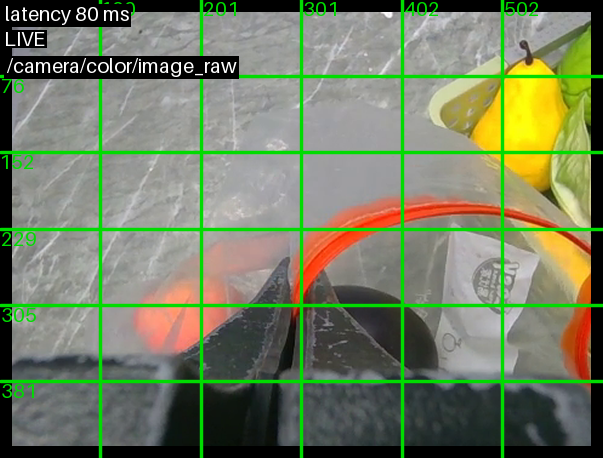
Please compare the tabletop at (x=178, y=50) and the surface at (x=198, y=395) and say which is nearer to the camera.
The surface at (x=198, y=395).
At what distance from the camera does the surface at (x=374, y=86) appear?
About 42 cm.
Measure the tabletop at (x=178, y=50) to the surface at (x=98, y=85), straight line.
About 7 cm.
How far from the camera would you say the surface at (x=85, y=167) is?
About 43 cm.
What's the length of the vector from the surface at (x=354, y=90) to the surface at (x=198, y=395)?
About 41 cm.
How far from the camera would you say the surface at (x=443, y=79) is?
About 42 cm.
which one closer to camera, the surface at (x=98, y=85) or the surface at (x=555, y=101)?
The surface at (x=555, y=101).
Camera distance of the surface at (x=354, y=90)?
About 42 cm.
